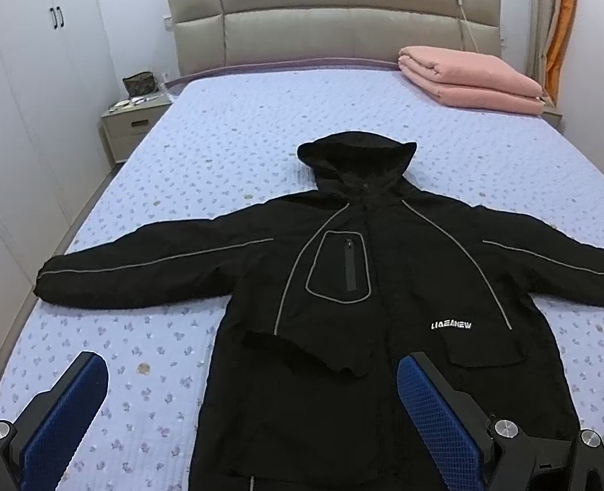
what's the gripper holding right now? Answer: nothing, it's open
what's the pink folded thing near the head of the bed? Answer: a folded blanket
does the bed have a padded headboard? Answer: yes, it does
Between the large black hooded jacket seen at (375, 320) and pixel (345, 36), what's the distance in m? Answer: 1.66 m
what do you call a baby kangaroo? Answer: a joey
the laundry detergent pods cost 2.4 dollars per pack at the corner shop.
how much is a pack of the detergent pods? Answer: 2.4 dollars
